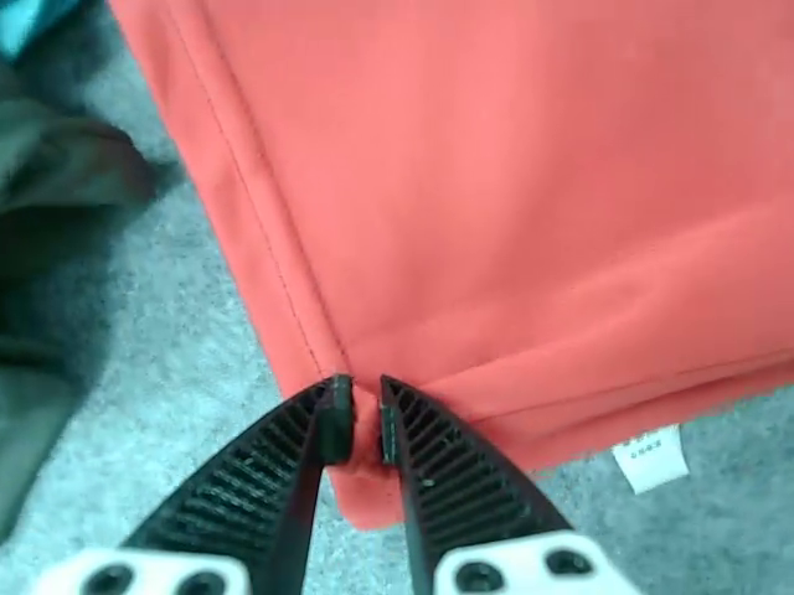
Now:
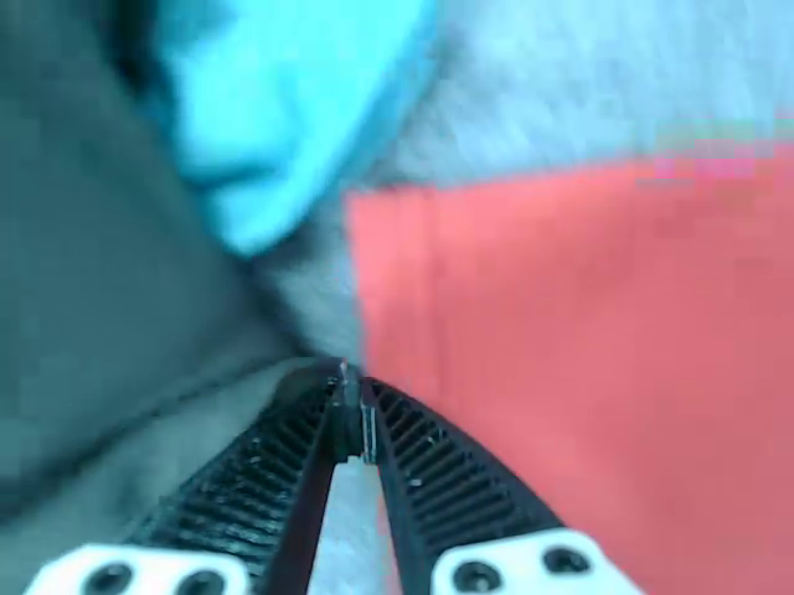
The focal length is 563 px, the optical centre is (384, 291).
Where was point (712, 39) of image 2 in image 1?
out of view
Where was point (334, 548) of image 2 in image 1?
[212, 349]
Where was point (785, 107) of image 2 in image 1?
out of view
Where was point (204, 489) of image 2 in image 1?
on the gripper
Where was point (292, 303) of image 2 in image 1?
[98, 106]
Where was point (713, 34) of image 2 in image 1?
out of view
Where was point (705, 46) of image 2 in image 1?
out of view
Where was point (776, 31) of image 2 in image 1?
out of view
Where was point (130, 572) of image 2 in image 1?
on the gripper
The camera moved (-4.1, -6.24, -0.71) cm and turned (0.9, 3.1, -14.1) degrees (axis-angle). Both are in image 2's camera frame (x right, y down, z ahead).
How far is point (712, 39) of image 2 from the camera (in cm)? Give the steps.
In image 1: out of view, so can't triangulate
Depth by eye ~ 13.2 cm
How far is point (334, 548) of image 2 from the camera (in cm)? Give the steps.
In image 1: (212, 349)
Lens distortion: small
With the camera's turn undone = (212, 349) rotated by (-0.9, -3.1, 14.1) degrees = (168, 311)
Shift in y = 311 - 548 = -237 px
Pixels from centre = 311 - 291 = 20 px
Depth = (focal length * move down - pixels from centre * move ahead) / shift = (563 * (-6.24) - 20 * (-0.71)) / (-237) = (-3513.12 - (-14.2)) / (-237) = -3498.92 / (-237) = 14.8 cm
